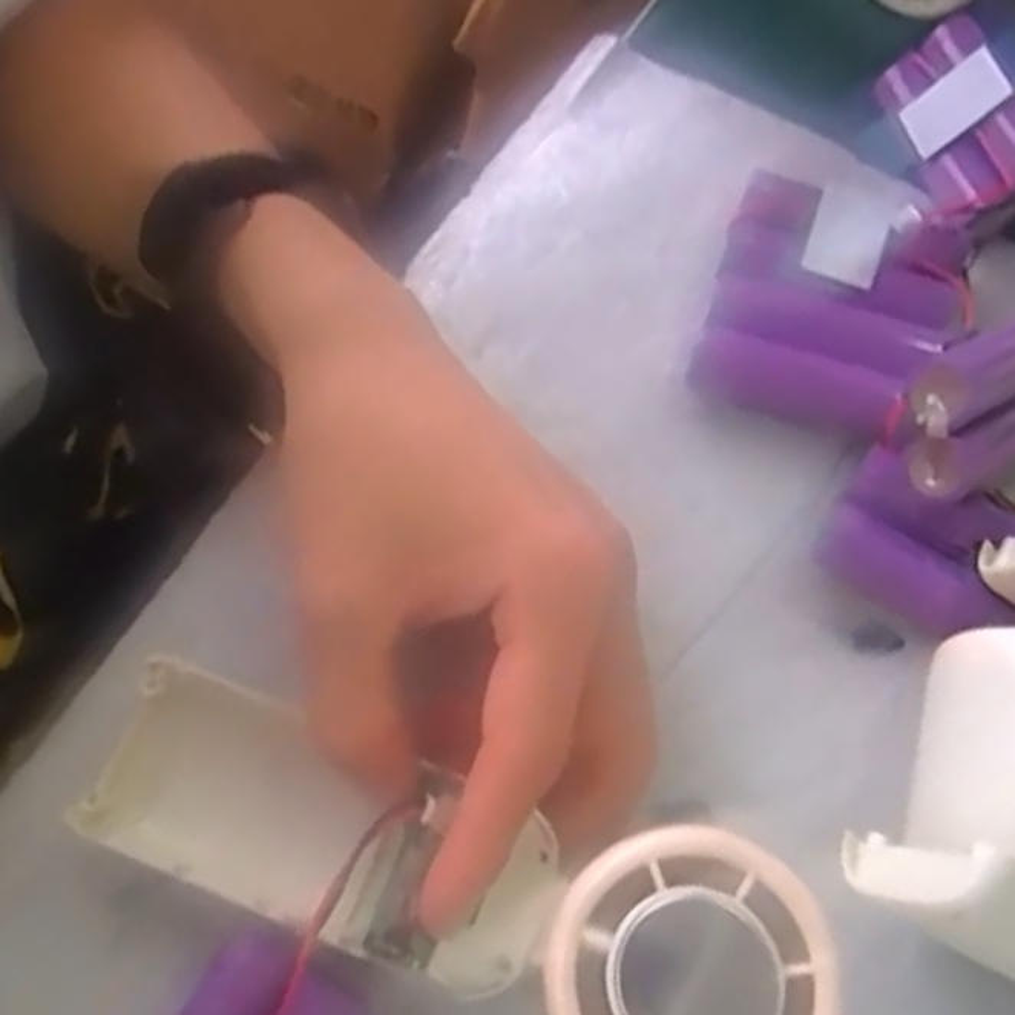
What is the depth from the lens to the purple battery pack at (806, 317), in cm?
30.2
